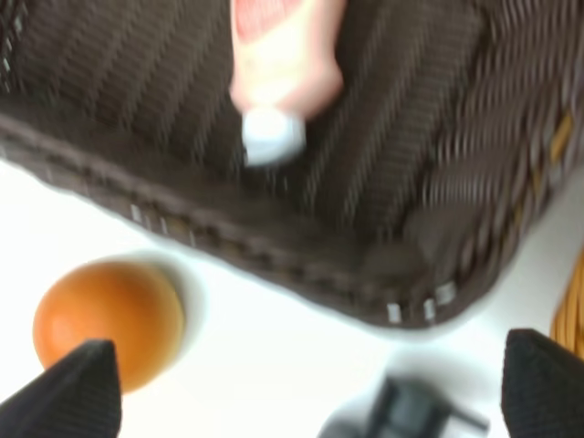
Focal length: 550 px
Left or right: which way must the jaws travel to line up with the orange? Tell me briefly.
Left for the orange.
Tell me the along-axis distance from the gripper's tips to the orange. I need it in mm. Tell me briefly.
108 millimeters forward.
